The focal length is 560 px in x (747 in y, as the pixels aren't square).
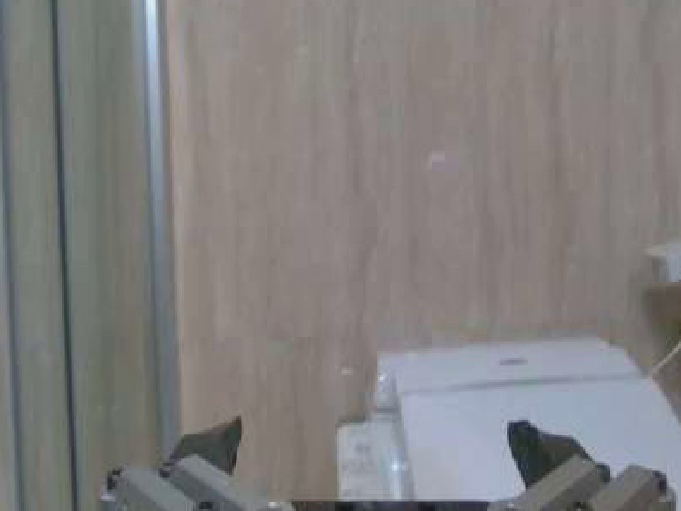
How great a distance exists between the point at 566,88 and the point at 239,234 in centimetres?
68.7

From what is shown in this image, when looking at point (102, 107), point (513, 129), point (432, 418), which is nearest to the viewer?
point (432, 418)

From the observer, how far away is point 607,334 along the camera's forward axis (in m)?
1.11

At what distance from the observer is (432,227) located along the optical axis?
110.0 centimetres

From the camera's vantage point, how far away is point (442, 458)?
2.347 ft

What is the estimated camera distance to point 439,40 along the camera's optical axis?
1107 millimetres

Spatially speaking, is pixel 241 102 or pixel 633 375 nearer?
pixel 633 375

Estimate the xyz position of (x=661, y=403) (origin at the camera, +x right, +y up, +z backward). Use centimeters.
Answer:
(44.9, -15.6, -76.2)

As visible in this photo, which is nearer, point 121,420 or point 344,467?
point 344,467

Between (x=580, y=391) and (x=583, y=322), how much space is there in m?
0.35

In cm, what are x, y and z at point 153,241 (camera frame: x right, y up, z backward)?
(-35.2, 1.9, -106.2)

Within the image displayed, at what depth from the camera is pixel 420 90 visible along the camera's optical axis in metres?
1.09

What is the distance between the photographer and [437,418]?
77.1 cm

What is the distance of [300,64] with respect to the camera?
111.1 cm

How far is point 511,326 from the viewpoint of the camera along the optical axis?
3.636 ft

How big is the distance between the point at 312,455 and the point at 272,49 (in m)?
0.61

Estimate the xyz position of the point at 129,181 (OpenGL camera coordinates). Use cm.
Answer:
(-39.7, 10.4, -106.2)

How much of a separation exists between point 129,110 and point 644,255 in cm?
103.5

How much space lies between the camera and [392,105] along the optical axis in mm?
1095

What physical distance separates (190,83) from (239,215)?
222mm

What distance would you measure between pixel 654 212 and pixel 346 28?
68.3 centimetres

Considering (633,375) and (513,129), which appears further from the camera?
(513,129)

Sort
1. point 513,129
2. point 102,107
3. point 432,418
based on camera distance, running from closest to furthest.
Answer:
point 432,418
point 102,107
point 513,129
